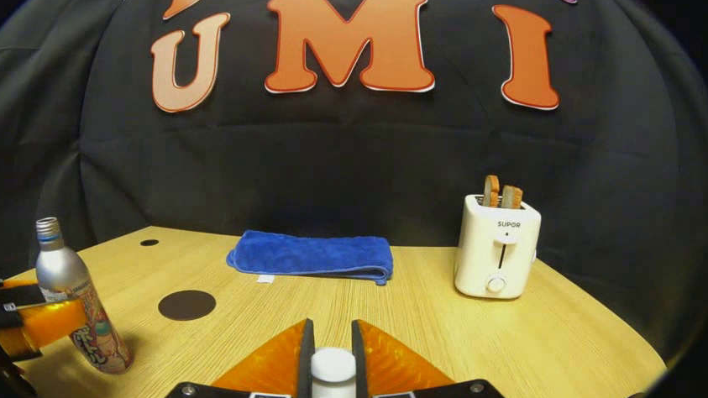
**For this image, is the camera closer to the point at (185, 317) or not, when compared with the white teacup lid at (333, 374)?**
no

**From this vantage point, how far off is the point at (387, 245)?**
23.9 inches

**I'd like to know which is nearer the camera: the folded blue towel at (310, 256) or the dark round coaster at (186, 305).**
the dark round coaster

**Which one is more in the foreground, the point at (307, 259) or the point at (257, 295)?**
the point at (257, 295)

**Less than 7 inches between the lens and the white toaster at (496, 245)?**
no

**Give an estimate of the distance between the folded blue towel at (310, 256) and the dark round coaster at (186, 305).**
10.9 inches

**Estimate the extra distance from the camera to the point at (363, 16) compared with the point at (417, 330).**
5.6 inches

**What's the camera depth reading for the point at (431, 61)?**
19.0 inches

